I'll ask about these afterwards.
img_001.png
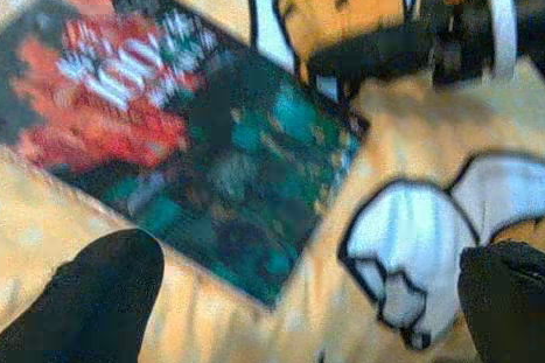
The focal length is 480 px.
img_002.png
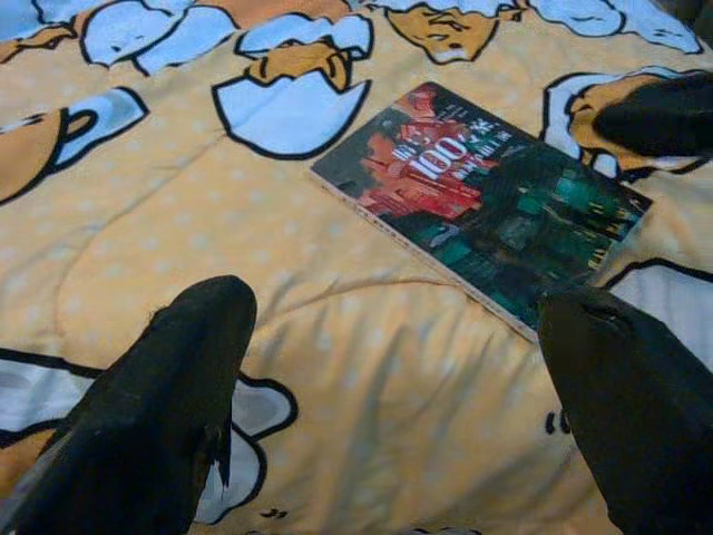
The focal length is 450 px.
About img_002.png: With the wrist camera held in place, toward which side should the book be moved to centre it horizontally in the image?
left
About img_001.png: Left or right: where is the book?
left
